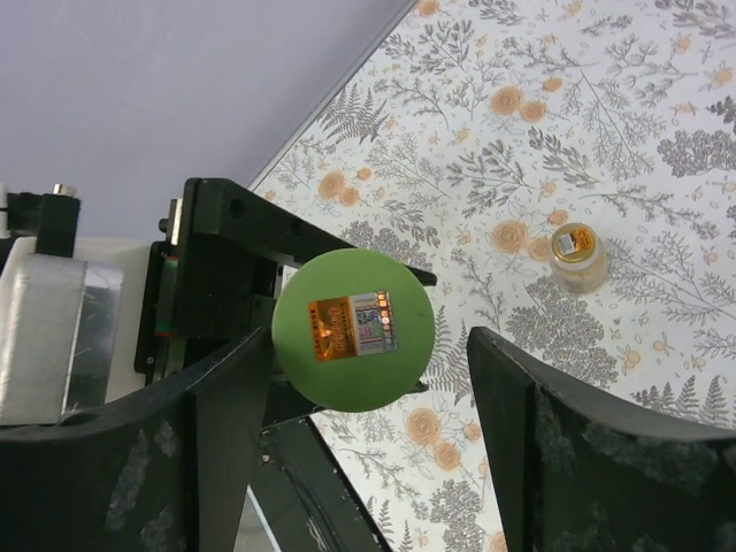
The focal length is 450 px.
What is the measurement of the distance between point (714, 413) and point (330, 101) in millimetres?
635

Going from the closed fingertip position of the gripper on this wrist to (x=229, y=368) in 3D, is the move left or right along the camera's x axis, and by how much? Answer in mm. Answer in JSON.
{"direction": "left", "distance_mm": 32}

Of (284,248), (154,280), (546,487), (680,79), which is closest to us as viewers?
(546,487)

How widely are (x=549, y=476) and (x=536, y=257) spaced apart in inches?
17.57

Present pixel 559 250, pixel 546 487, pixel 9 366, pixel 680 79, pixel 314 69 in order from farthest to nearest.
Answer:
1. pixel 314 69
2. pixel 680 79
3. pixel 559 250
4. pixel 9 366
5. pixel 546 487

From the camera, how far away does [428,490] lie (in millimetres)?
488

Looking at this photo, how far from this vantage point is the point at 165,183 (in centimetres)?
72.9

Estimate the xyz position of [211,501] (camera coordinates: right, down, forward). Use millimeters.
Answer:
(-34, 46, 93)

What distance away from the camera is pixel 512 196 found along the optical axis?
0.529m

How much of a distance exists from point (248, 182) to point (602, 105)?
564 millimetres

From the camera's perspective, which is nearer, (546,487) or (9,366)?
(546,487)

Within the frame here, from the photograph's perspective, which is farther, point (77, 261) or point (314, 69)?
point (314, 69)

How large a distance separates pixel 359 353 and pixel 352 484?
1.486 feet

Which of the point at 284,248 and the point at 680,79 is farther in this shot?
the point at 680,79

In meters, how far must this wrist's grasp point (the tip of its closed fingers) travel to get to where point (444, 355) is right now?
0.385

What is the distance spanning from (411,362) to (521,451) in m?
0.046

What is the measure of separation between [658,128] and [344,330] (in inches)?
19.25

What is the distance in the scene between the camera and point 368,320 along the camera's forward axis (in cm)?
13.6

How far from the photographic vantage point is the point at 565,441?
7.4cm

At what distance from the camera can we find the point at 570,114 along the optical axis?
1.706ft

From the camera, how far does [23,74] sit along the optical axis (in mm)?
530

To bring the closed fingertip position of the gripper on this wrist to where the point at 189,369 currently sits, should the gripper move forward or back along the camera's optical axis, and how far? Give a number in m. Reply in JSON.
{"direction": "back", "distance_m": 0.045}

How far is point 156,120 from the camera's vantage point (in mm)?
653

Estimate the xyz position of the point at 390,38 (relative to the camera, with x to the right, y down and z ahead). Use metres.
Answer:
(0.028, -0.373, 0.689)

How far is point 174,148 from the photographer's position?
0.698 metres

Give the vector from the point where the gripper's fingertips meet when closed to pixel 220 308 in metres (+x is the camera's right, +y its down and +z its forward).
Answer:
(-0.061, -0.008, 0.036)

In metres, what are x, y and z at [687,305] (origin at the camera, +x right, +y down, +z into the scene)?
(0.295, 0.023, 0.418)
